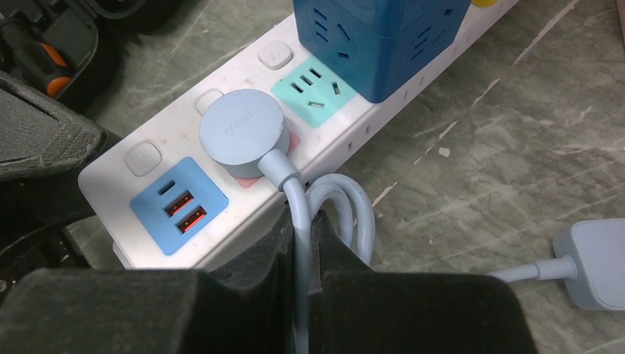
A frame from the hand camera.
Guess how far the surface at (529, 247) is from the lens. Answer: 19.4 cm.
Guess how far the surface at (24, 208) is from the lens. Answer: 17.9 cm.
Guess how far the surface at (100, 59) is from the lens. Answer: 26.0 cm.
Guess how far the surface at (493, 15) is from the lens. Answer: 17.7 cm.
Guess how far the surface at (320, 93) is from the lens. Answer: 15.2 cm.
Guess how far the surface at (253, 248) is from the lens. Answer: 9.5 cm.
